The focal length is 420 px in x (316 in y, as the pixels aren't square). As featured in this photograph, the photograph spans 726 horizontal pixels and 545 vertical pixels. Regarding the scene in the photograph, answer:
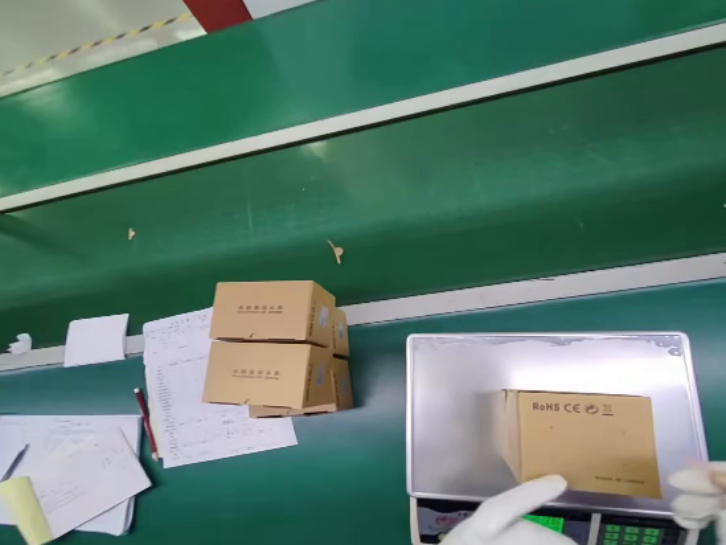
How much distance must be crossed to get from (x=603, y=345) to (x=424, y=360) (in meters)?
0.171

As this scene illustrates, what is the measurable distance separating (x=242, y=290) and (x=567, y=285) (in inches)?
16.26

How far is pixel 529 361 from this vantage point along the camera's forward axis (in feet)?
1.322

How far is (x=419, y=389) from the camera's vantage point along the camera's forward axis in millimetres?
411

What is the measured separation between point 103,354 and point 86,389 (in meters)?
0.084

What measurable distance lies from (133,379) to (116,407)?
62 mm

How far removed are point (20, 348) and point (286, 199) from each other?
0.593 m

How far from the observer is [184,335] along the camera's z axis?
647mm

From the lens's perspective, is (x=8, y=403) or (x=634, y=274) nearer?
(x=634, y=274)

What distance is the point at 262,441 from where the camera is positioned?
54.4 cm

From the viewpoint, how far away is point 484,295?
1.860 ft

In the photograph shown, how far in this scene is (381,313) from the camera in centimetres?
56.4

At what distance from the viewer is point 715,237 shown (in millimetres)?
575

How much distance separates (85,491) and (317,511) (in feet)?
1.165

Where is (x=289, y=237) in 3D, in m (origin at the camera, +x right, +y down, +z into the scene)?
(-0.117, -0.070, 0.681)

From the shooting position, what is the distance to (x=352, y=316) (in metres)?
0.581

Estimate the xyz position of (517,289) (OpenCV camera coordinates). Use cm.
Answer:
(20.6, 3.3, 56.7)

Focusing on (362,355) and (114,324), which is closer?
(362,355)

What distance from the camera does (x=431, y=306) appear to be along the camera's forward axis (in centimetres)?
56.0

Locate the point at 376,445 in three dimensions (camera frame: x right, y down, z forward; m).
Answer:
(0.019, 0.323, 0.546)
